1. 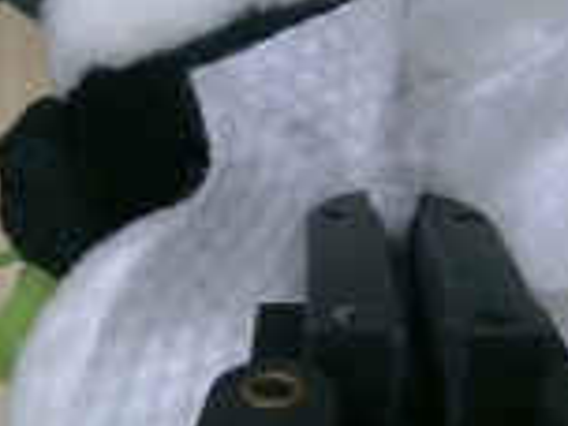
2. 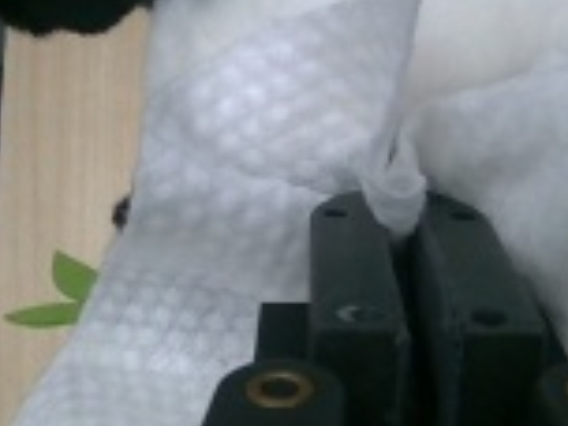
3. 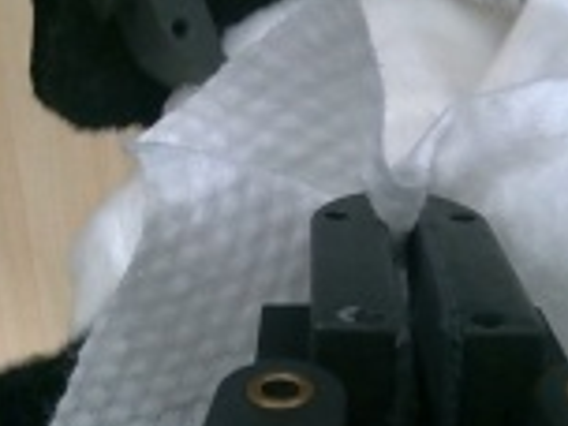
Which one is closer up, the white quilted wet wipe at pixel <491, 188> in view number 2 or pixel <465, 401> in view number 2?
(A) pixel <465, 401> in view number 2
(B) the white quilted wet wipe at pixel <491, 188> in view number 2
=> (A)
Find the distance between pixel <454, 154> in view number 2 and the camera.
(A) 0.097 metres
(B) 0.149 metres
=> (A)
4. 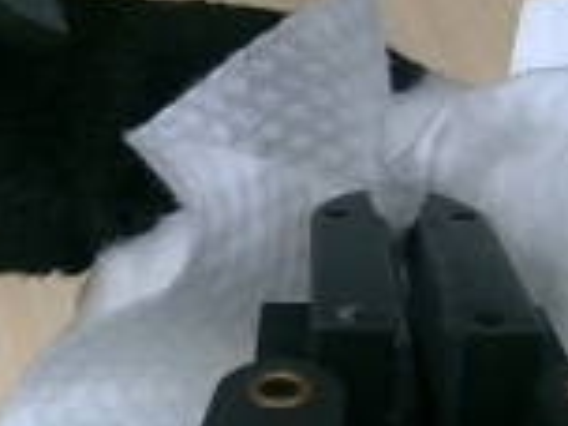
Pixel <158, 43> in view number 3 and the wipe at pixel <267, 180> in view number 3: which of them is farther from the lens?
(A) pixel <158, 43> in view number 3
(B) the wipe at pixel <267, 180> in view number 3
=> (A)
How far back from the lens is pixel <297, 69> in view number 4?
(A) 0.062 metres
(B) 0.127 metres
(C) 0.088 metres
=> (B)
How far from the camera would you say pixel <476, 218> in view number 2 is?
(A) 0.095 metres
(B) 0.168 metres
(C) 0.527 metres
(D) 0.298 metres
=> (A)
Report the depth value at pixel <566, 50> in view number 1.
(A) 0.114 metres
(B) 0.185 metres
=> (A)
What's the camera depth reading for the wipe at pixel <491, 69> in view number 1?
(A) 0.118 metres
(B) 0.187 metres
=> (A)
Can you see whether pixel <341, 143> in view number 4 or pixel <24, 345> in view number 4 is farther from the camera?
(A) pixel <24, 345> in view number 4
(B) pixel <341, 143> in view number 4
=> (A)
